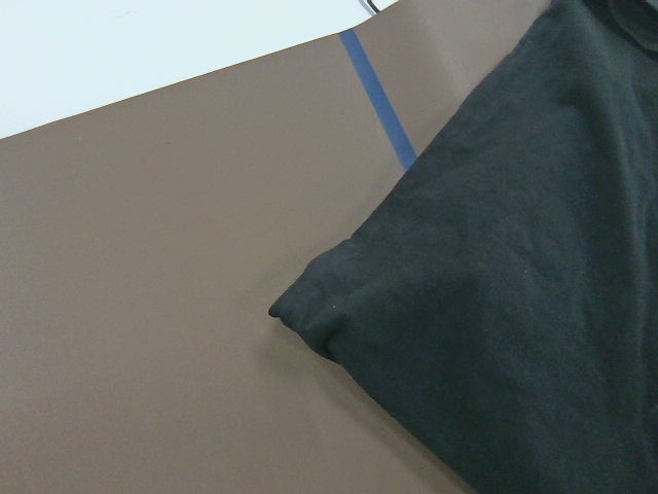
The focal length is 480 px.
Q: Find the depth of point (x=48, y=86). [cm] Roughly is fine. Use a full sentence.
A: The distance from the camera to point (x=48, y=86) is 32 cm.
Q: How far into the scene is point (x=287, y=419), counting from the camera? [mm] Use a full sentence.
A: The camera is separated from point (x=287, y=419) by 235 mm.
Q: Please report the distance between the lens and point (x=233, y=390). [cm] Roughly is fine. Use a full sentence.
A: Looking through the camera, point (x=233, y=390) is about 24 cm away.
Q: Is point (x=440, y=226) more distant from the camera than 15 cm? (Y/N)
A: Y
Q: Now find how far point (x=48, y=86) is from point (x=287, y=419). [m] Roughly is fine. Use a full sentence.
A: Measured point to point, point (x=287, y=419) and point (x=48, y=86) are 0.27 m apart.
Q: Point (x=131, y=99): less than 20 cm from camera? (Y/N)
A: N
